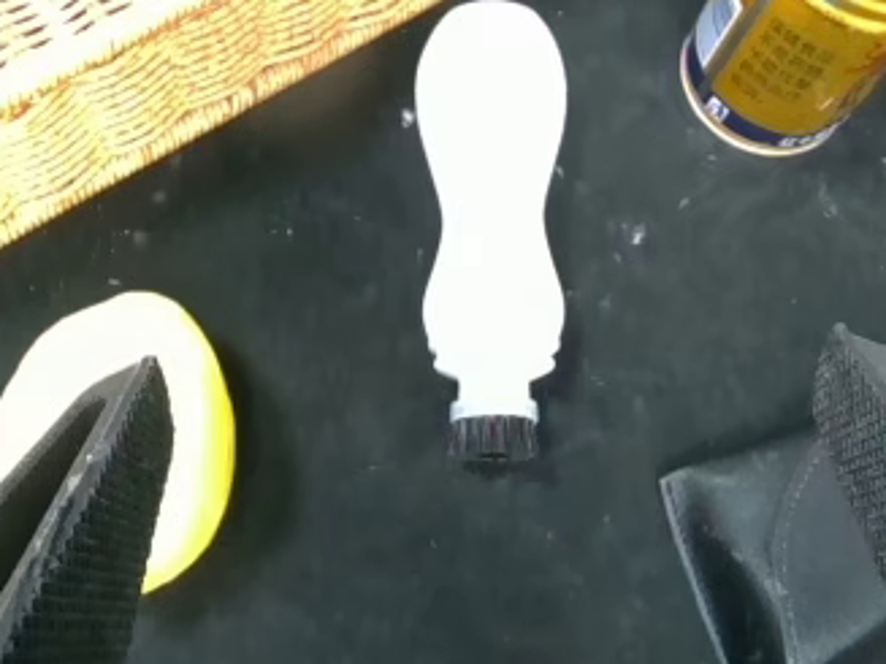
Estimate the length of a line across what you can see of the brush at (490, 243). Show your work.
Physical size ≈ 15.2 cm
Opposite edges: (490, 1), (490, 459)
Apparent size = 459 - 1 = 458 px
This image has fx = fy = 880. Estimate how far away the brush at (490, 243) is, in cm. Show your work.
Distance = focal length · physical size / apparent size = 880 · 15.2 / 458 = 29.2 cm
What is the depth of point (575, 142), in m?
0.316
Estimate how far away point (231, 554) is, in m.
0.272
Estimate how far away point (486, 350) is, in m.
0.264
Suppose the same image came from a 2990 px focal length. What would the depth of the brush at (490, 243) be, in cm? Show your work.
Distance = focal length · physical size / apparent size = 2990 · 15.2 / 458 = 99.2 cm
